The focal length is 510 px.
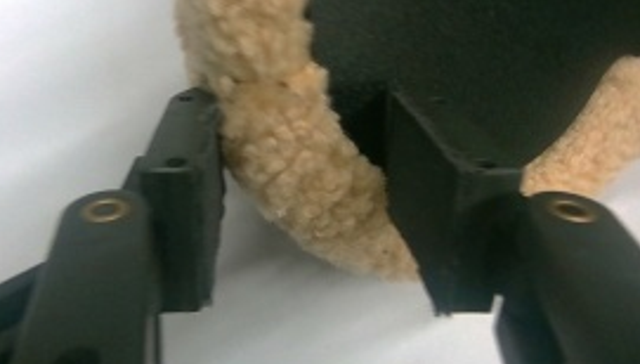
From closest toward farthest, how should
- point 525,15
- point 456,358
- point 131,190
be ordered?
point 131,190, point 525,15, point 456,358

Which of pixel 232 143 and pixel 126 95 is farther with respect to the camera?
pixel 126 95

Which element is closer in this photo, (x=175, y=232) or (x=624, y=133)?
(x=175, y=232)

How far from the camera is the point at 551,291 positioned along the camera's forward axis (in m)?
0.07

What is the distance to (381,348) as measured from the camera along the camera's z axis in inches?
5.42

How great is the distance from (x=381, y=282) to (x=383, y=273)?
0.60 inches

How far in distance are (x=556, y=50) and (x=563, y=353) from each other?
92 mm

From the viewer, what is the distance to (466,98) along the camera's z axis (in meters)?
0.13

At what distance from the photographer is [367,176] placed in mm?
111

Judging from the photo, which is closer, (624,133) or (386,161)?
(386,161)

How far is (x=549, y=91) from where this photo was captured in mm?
138

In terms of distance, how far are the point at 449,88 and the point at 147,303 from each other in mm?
89

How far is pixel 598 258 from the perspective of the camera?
70 mm

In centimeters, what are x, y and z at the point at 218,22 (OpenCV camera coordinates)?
(-1.9, -3.0, 9.3)

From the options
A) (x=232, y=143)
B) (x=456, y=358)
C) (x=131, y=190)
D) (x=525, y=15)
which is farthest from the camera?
(x=456, y=358)

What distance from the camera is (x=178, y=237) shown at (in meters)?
0.08

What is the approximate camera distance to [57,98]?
12.9cm

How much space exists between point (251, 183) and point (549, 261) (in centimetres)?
5.5

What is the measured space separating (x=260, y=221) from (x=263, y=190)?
0.119 feet

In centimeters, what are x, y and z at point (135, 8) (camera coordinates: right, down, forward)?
(-5.4, -5.1, 14.2)

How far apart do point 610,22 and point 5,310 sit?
150 millimetres

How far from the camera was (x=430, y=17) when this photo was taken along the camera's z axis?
0.11 meters

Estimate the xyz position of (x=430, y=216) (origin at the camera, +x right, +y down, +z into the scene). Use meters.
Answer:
(0.019, 0.006, 0.091)
